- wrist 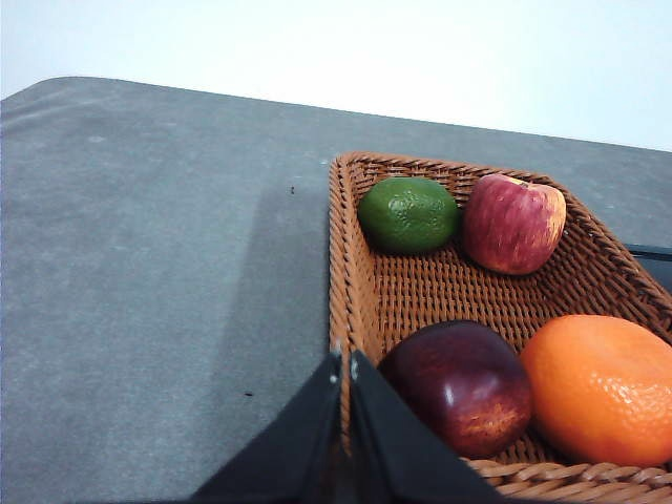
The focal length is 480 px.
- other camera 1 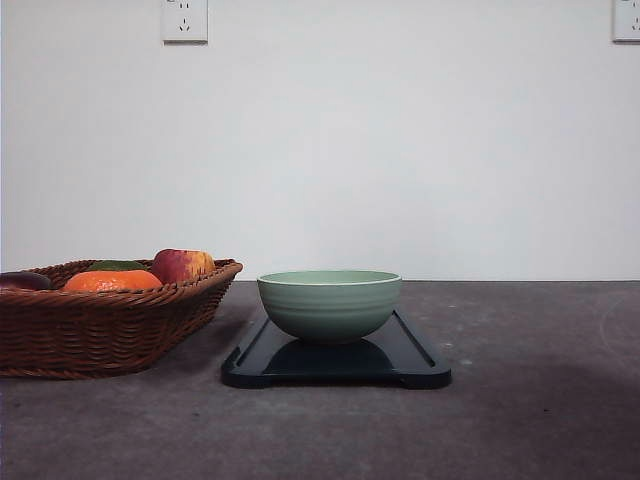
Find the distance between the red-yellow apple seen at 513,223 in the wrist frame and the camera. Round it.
33 centimeters

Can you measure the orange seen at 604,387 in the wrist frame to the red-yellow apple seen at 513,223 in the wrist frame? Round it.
15 centimeters

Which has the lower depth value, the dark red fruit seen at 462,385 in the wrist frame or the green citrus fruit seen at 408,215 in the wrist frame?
the dark red fruit

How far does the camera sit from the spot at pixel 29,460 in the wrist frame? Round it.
21 centimeters

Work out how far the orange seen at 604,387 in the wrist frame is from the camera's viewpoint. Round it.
21 centimeters

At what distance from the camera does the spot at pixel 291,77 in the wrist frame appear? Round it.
69 centimeters

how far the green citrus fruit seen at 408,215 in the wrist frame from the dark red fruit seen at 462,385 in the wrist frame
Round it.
17 centimeters

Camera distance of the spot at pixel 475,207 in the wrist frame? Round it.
35 centimeters

